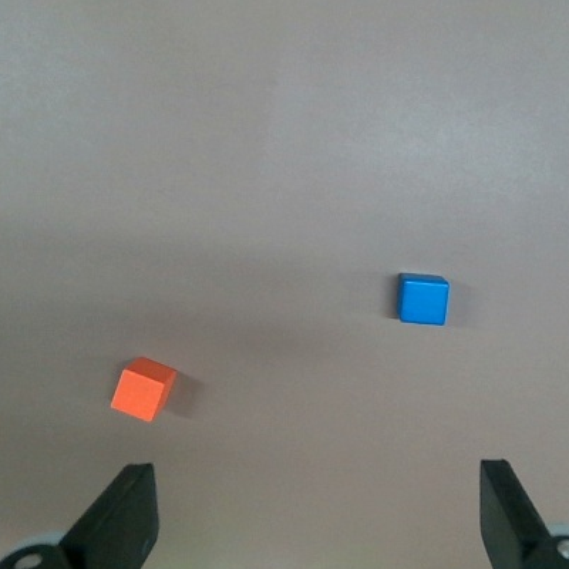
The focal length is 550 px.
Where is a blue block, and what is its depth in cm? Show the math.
Pixel: (423, 300)
Edges: (397, 297), (448, 302)
Apparent size = sqrt((448 - 397)^2 + (302 - 297)^2) = 51 px
Actual size: about 5.6 cm
Distance = focal length * actual size / apparent size = 550 * 5.6 / 51 = 60.4 cm
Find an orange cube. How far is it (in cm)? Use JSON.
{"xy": [142, 390], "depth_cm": 62.0}
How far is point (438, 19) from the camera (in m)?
0.610
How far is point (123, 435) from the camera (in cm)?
67.8
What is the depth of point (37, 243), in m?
0.643
